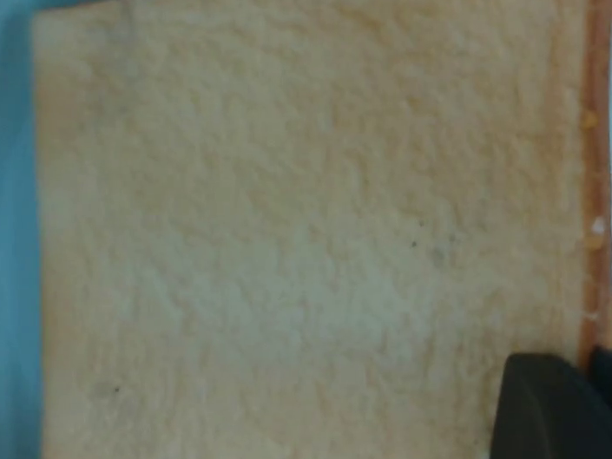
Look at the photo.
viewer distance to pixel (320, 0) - 0.14 m.
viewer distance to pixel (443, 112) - 0.13 m.
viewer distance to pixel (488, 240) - 0.12 m.
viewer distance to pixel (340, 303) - 0.13 m.
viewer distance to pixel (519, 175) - 0.12 m.
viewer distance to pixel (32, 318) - 0.19 m.
